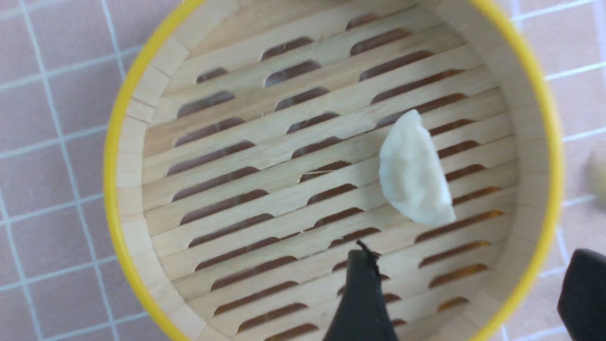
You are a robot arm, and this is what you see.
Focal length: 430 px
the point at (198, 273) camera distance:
24.1 cm
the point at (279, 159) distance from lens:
23.5 cm
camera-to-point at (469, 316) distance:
22.5 cm
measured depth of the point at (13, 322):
27.1 cm
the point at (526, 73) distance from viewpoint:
20.7 cm
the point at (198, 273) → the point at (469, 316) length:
14.8 cm
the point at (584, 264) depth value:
10.8 cm
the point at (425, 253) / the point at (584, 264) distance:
12.8 cm
